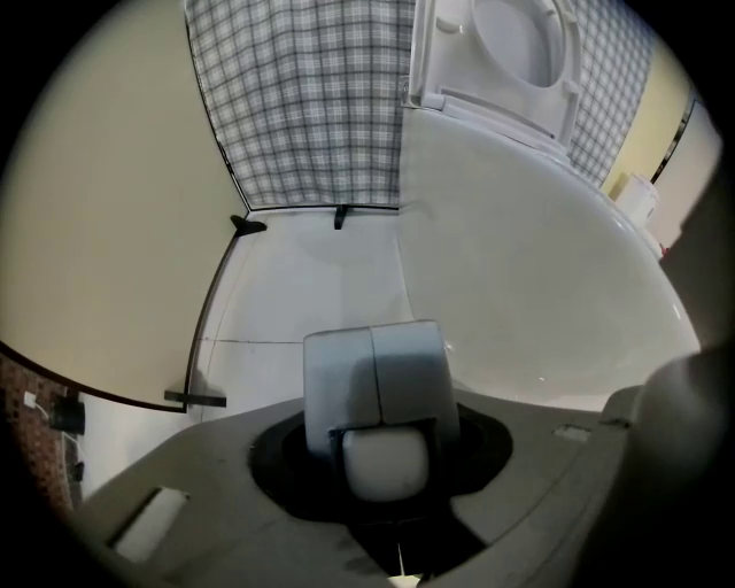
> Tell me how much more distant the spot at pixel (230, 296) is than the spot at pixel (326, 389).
43.3 centimeters
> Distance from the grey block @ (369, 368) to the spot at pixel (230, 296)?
64.4 centimeters
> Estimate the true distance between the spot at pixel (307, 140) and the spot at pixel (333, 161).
11.8 centimeters
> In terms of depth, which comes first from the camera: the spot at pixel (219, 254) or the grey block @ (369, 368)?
The grey block @ (369, 368)
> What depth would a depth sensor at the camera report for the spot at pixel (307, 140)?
45.2 centimeters
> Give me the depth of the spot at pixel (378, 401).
6.1 centimeters
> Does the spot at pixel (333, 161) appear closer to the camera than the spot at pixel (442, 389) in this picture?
No
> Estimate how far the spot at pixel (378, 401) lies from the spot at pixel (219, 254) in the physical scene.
78.0 centimeters
